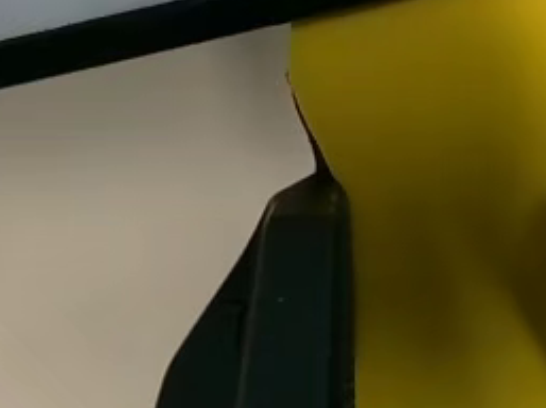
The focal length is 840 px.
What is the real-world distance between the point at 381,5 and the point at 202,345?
39 millimetres

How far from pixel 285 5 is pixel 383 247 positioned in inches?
1.10

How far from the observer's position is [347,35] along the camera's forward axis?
0.08 metres

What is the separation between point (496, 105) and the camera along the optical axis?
0.08 meters

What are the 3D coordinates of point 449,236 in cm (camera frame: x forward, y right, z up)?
(8.7, 1.9, -0.3)

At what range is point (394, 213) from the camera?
8.8 cm

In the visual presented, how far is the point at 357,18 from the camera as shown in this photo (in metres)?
0.08

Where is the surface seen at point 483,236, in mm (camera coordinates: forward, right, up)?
(87, 22, -3)

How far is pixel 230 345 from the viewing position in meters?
0.07

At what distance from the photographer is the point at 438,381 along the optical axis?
0.297 ft

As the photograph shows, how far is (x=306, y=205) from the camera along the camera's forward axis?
85 mm

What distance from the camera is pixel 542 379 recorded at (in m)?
0.09

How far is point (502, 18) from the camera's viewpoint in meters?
0.08

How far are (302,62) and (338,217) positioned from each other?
0.02 m

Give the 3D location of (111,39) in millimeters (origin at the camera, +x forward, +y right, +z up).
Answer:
(87, -16, 17)

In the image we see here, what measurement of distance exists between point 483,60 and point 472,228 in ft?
0.06
